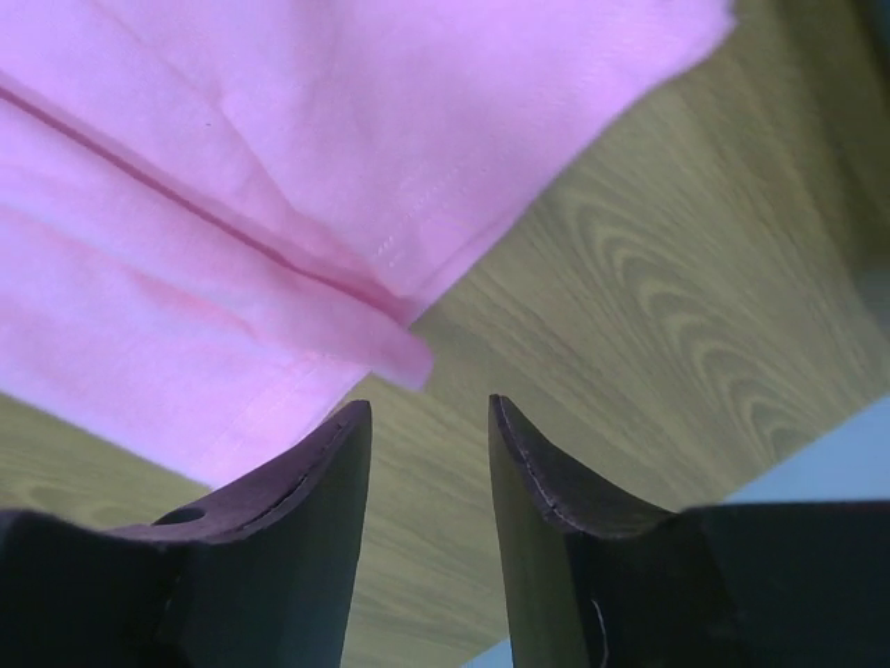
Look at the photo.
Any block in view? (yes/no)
no
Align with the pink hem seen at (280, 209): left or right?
left
